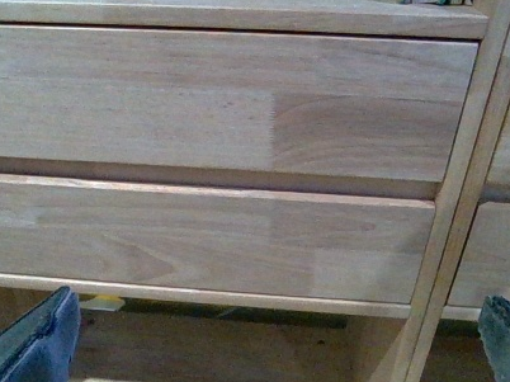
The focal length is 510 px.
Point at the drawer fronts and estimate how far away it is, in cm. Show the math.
Location: (159, 102)
Edge pixels: (157, 163), (165, 30)
Apparent span = sqrt((165 - 157)^2 + (163 - 30)^2) = 133 px
True span ≈ 12.5 cm
Distance from the camera = focal length * true span / apparent span = 510 * 12.5 / 133 = 47.9 cm
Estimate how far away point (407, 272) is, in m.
0.532
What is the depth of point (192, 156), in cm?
48.3
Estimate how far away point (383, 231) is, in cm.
50.6
